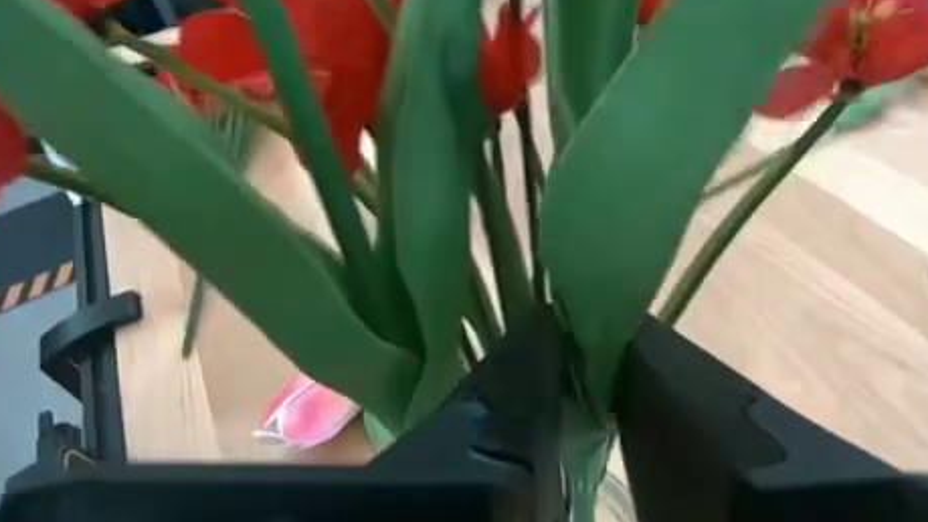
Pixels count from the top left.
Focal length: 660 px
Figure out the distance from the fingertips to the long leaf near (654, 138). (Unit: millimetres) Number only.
40

